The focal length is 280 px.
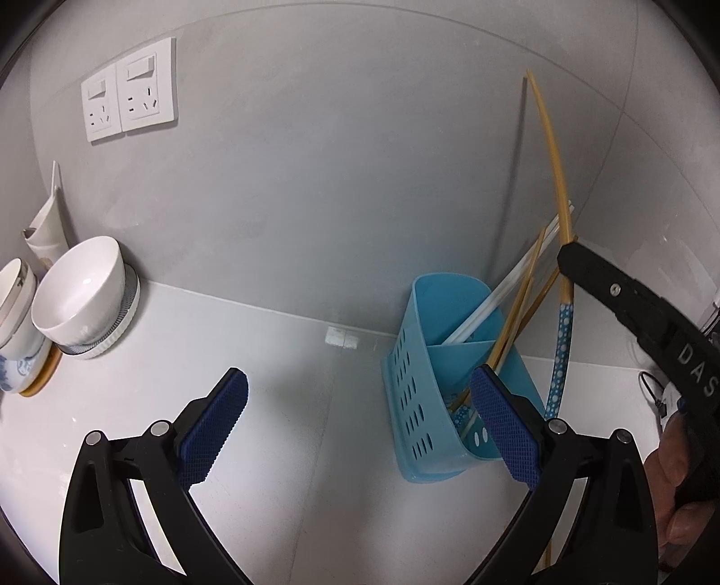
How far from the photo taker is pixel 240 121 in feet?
0.58

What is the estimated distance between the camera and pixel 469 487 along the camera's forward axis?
0.22 meters

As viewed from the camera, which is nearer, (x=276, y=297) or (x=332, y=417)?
(x=332, y=417)

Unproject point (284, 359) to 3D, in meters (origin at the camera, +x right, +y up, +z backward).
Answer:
(-0.084, -0.072, -0.303)

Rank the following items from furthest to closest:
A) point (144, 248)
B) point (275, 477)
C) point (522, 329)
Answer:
1. point (144, 248)
2. point (275, 477)
3. point (522, 329)

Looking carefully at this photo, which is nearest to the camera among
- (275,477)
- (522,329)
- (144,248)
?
(522,329)

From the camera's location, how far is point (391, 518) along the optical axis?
0.20 meters

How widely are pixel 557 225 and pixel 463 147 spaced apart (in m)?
0.11

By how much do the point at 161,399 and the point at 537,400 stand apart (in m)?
0.36

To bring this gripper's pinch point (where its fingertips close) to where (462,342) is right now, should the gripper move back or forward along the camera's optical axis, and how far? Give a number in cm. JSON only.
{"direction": "forward", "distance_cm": 10.5}

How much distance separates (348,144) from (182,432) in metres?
0.20

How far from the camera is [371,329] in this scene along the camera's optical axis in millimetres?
342

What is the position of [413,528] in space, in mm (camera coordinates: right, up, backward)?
(53, -220, -189)

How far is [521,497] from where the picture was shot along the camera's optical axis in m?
0.21

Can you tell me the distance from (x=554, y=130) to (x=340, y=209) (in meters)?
0.19

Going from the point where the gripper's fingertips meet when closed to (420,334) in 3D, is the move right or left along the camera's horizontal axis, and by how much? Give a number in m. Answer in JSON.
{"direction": "right", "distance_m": 0.045}

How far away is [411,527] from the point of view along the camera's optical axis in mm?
190

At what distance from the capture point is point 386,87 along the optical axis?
0.15 m

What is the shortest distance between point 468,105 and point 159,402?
401mm

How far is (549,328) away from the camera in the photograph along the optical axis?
0.30 m

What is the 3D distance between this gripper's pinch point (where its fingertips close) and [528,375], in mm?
142

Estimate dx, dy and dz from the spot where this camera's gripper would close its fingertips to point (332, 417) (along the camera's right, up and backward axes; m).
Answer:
(-0.026, -0.090, -0.135)

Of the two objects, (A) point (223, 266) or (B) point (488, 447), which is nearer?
(B) point (488, 447)

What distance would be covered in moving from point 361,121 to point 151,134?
0.21 m

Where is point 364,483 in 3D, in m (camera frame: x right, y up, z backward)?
(0.006, -0.178, -0.221)

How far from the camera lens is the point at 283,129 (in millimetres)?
183

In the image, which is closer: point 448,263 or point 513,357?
point 513,357
